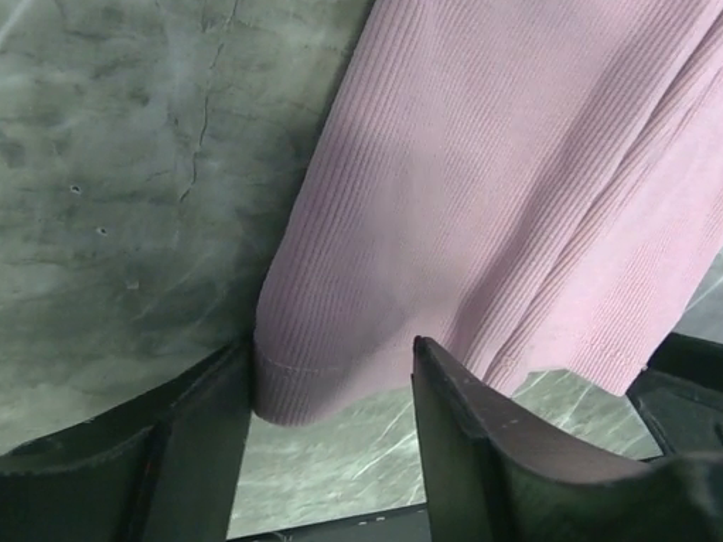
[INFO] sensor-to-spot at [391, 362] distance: 16.5 cm
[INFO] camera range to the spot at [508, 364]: 17.6 cm
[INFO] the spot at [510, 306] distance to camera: 16.0 cm
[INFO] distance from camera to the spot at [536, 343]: 18.6 cm
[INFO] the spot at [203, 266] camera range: 12.7 cm
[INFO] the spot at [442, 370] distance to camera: 11.3 cm
